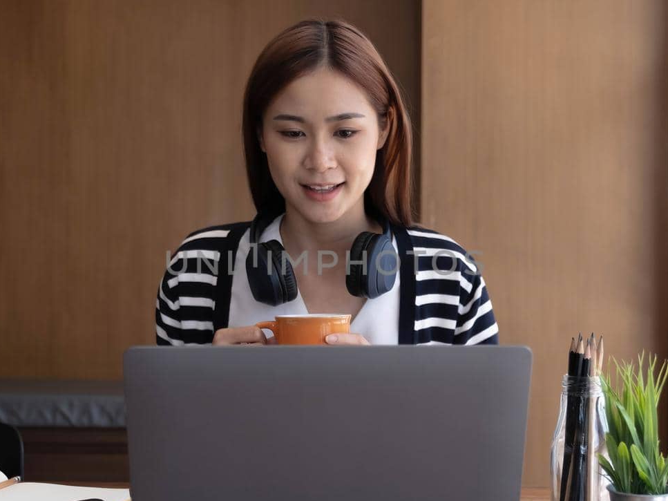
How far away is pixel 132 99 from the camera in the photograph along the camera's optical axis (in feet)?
11.7

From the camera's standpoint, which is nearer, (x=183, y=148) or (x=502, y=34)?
(x=502, y=34)

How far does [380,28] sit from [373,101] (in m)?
2.18

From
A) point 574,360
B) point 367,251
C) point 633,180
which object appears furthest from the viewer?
point 633,180

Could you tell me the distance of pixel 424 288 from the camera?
1.55 meters

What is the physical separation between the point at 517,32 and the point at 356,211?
1569mm

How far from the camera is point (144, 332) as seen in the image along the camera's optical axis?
3601 millimetres

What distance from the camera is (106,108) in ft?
11.7

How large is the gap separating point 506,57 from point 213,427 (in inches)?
91.2

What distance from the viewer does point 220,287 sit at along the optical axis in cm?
156

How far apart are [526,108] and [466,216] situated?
0.40 meters

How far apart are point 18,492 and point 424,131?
1976 mm

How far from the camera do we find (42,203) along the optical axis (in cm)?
359

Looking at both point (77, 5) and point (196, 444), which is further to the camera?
point (77, 5)

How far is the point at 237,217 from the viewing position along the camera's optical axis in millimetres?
3581

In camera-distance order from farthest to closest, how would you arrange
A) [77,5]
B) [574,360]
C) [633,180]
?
[77,5], [633,180], [574,360]

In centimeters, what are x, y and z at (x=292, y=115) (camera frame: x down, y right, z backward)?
(-21, -6, -139)

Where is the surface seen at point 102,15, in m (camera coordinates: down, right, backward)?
(-0.94, -0.93, -3.57)

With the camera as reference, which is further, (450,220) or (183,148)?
(183,148)

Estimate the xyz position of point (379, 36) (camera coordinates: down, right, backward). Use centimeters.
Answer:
(-84, 18, -354)

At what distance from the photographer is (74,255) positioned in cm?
360

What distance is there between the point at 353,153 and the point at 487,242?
5.16ft

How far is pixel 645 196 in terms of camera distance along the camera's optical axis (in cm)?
284
